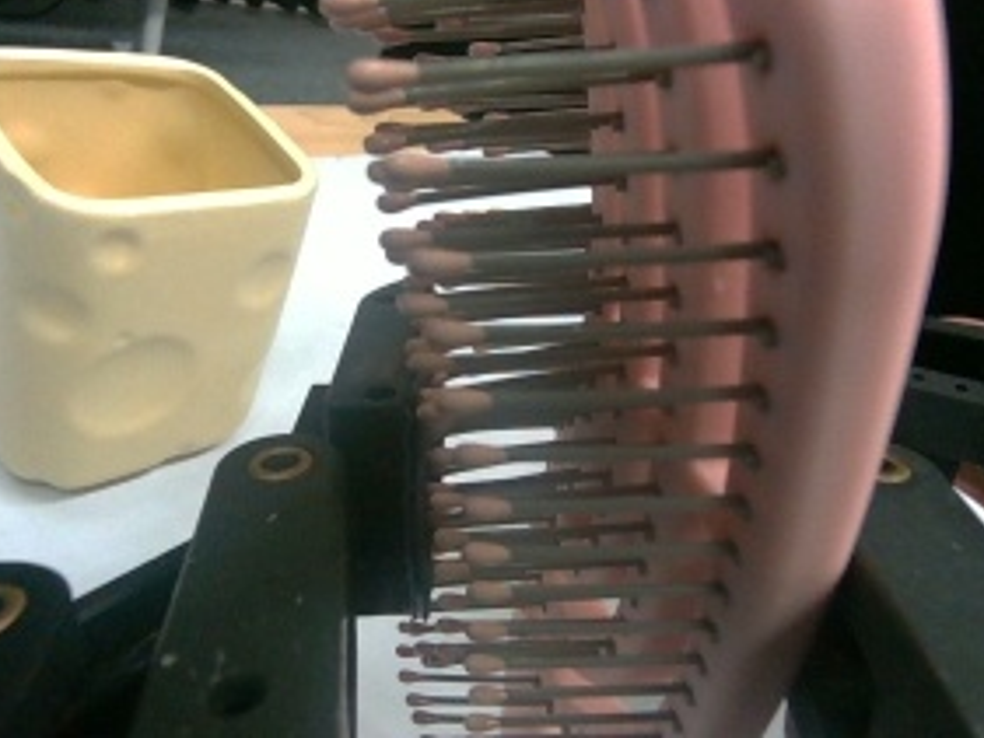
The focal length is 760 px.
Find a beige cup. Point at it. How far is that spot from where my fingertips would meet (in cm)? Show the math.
Where the fingertips would meet: pixel (527, 369), depth ≈ 11.4 cm
Beige cup: pixel (120, 309), depth ≈ 19.4 cm
Forward = object depth − fingertip depth = 19.4 − 11.4 = 8.0 cm
Right of the fingertips ≈ -9.7 cm
Down from the fingertips ≈ -1.0 cm
Distance = √(forward² + right² + down²) = √(8.0² + (-9.7)² + (-1.0)²) = 12.6 cm
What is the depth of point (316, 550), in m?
0.06
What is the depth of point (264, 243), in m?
0.21
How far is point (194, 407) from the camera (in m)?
0.24
